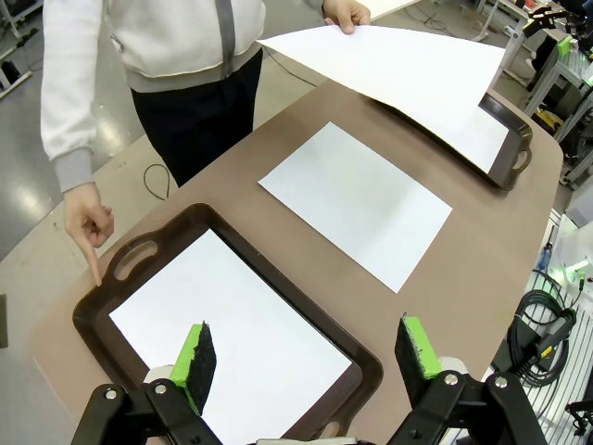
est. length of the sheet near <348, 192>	0.290 m
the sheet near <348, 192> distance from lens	0.579 m
